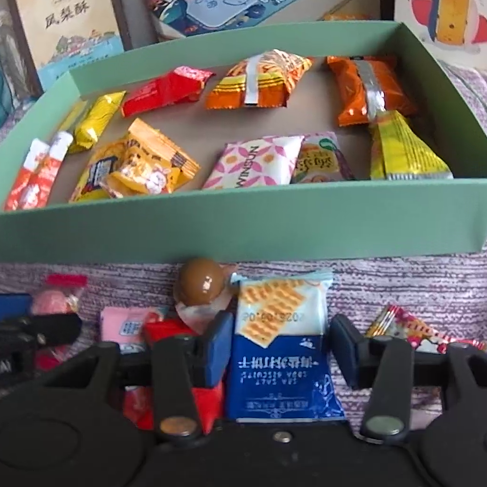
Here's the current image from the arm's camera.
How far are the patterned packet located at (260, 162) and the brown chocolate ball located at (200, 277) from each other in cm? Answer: About 9 centimeters
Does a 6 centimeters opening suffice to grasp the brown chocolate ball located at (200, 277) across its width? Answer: Yes
